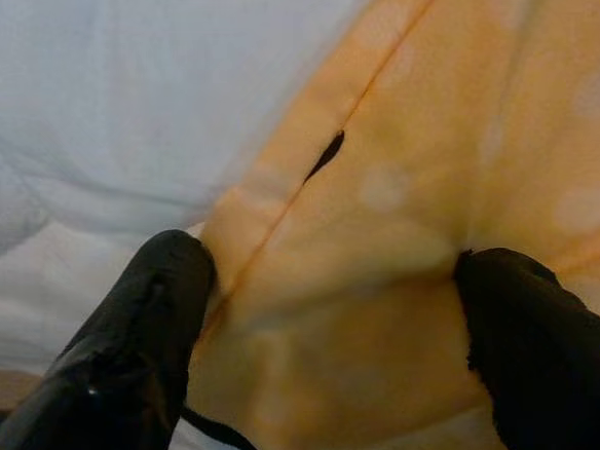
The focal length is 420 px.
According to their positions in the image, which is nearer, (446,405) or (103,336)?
(103,336)

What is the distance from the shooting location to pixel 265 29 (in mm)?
99

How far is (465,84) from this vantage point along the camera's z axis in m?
0.09

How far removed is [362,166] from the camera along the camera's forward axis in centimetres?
9.0

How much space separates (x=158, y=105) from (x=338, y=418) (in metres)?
0.09

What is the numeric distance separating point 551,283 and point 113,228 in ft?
0.36

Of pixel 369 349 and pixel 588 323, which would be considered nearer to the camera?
pixel 588 323

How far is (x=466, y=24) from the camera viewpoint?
0.08 meters

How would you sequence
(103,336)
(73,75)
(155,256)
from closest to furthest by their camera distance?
(103,336) → (155,256) → (73,75)

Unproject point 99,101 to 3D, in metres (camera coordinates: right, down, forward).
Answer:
(-0.051, -0.031, 0.107)

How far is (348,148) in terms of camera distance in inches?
3.51

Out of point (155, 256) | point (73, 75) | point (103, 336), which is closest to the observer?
point (103, 336)

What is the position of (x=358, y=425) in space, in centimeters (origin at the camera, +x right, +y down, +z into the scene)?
(1.5, 5.2, 10.8)

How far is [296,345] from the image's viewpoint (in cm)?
10.5

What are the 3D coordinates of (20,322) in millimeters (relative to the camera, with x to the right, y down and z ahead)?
(-90, 31, 136)

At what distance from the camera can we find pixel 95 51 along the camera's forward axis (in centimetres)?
10.4

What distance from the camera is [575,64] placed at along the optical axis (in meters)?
0.08

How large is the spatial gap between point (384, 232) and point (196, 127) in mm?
54

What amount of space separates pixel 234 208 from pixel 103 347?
4.6cm

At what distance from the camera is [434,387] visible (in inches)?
3.94

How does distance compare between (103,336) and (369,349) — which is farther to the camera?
(369,349)

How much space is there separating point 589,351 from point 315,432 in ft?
0.23

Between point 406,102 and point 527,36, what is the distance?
0.085ft
